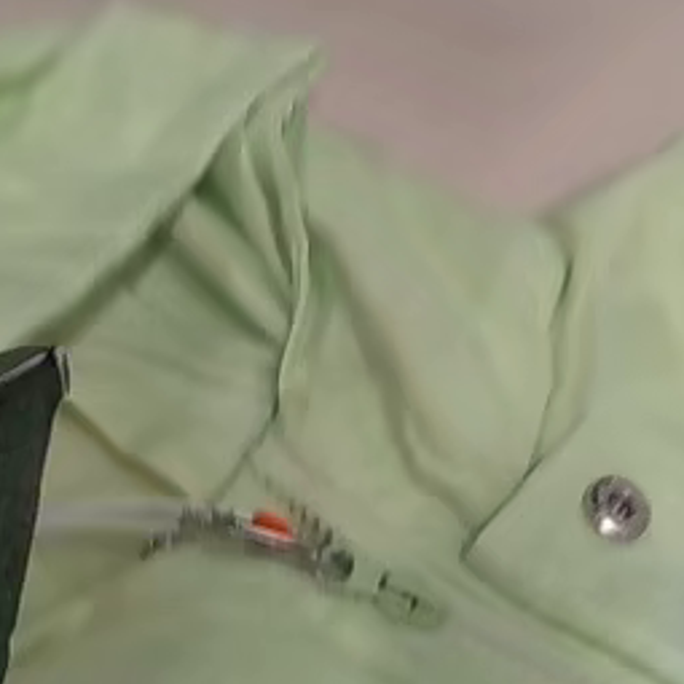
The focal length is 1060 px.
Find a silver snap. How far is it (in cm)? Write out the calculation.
Position in the image: (615, 510)
Edge pixels: (590, 484), (641, 536)
Span in the image = sqrt((641 - 590)**2 + (536 - 484)**2) = 73 px
Actual span ~ 1.4 cm
Depth = focal length * actual span / span in the image = 1060 * 1.4 / 73 = 20.3 cm
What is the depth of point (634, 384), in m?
0.236
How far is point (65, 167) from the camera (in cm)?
24.1
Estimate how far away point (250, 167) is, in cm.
25.4
